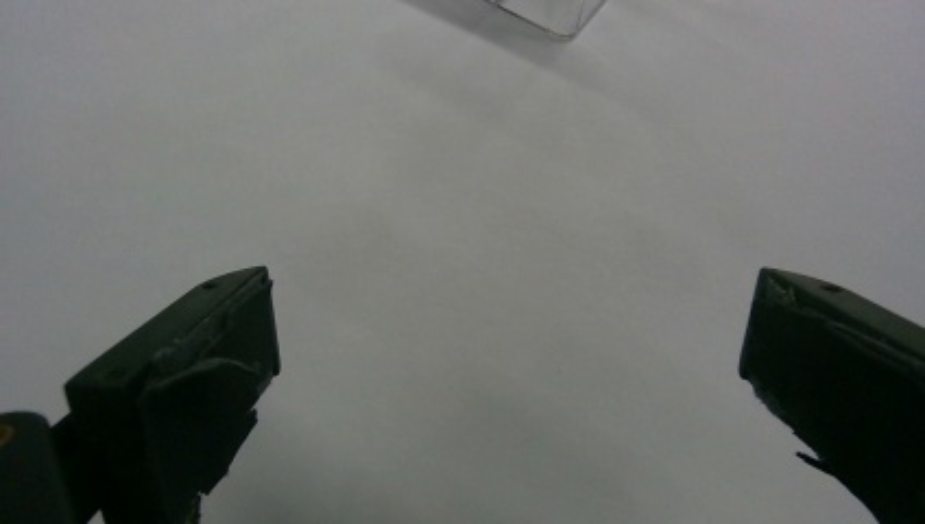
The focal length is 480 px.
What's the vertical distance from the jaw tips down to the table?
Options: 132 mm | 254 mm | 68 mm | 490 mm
68 mm
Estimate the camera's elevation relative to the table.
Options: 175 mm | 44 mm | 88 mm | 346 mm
175 mm
